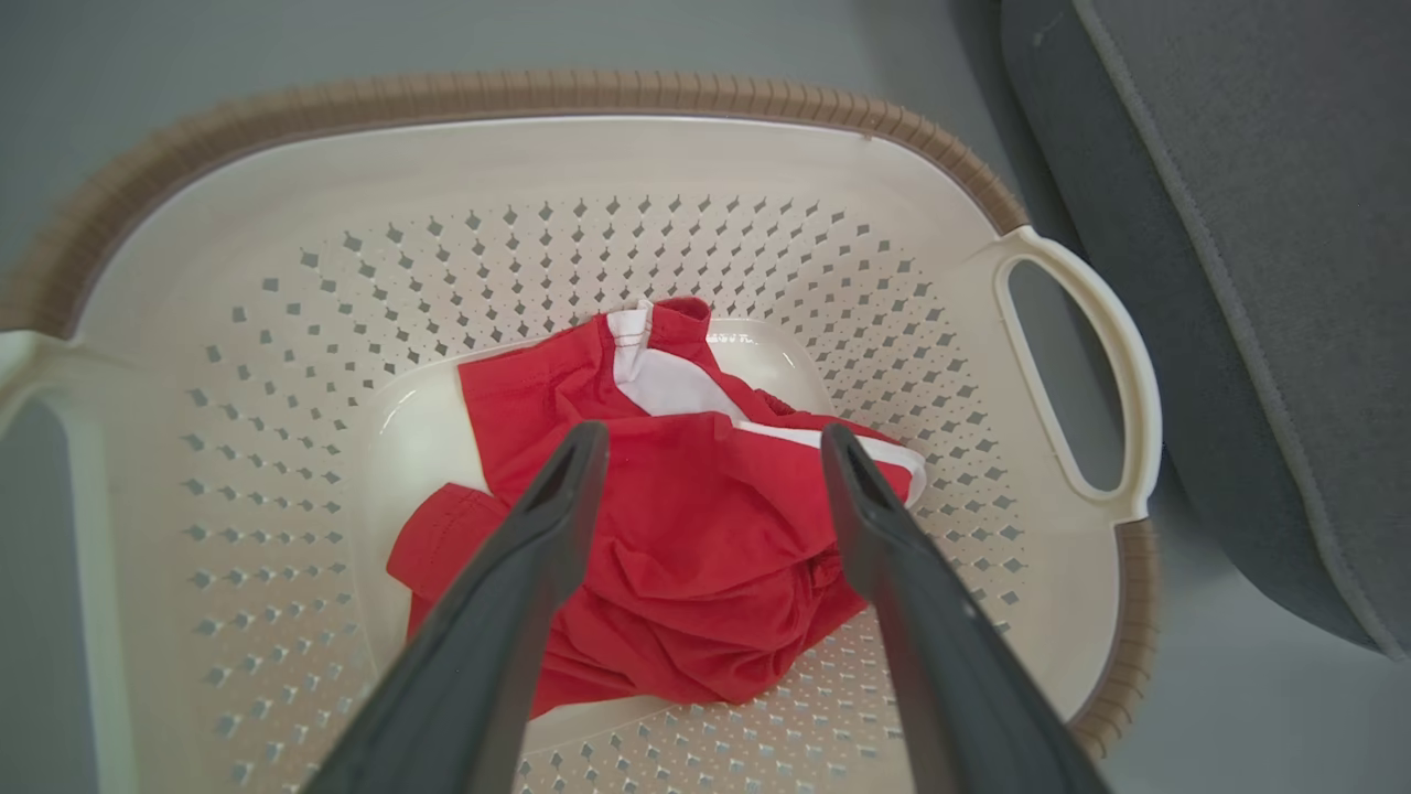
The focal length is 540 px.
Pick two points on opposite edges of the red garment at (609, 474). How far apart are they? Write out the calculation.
Physical size ≈ 17.2 cm
Opposite edges: (587, 324), (641, 692)
Apparent size = √((641 - 587)² + (692 - 324)²) = 372 px
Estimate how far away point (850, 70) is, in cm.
42.7
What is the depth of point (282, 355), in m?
0.196
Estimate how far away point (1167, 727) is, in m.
0.409
